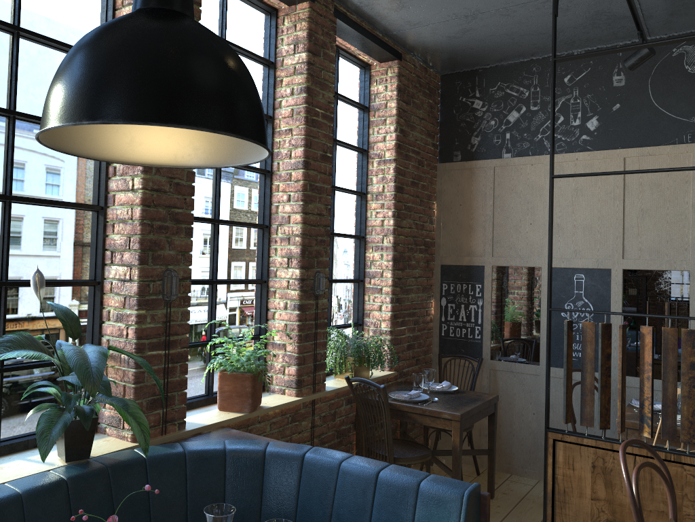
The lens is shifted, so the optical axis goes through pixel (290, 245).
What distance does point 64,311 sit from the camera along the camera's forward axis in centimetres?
233

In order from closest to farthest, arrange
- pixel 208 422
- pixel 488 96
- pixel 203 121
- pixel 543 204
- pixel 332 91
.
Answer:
pixel 203 121
pixel 208 422
pixel 332 91
pixel 543 204
pixel 488 96

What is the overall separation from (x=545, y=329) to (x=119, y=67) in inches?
169

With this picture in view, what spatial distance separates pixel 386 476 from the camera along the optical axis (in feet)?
7.49

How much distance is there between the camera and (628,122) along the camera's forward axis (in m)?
4.39

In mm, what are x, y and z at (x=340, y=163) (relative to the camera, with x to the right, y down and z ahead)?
(370, -614, 4478)

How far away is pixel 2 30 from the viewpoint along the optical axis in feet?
7.85

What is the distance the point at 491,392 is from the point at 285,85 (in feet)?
9.79

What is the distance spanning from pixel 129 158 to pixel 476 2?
305 cm

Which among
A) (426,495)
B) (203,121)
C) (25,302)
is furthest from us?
(25,302)

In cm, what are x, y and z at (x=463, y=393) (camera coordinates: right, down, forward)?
(123, 105, 425)

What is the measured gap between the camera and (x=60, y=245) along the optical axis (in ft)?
8.56

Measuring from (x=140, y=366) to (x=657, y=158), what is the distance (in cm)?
383

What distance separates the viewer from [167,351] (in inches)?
108

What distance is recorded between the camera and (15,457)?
7.71 ft

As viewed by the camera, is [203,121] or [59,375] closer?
[203,121]

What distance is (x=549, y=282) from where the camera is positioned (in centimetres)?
298

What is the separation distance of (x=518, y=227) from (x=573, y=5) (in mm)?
1689

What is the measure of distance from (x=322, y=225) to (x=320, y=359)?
84 centimetres

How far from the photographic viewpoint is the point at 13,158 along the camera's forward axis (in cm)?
240

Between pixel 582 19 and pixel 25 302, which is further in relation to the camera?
pixel 582 19

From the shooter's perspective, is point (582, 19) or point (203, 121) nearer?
point (203, 121)

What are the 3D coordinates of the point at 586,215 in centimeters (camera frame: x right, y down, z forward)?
(223, -23, 451)
